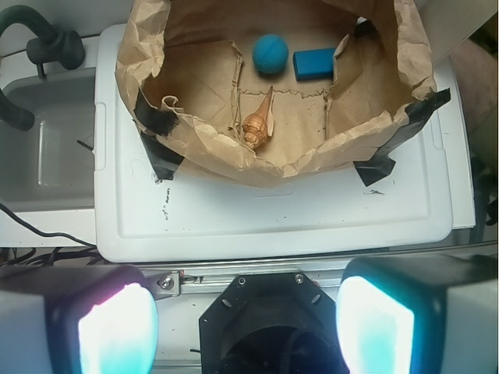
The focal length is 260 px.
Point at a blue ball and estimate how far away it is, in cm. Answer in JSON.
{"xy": [270, 52], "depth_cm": 28.1}
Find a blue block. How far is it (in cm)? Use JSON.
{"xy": [313, 64], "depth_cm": 29.1}
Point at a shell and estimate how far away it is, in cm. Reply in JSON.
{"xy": [259, 124], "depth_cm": 27.0}
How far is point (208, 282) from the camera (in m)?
0.298
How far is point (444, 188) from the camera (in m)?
0.289
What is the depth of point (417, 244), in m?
0.291
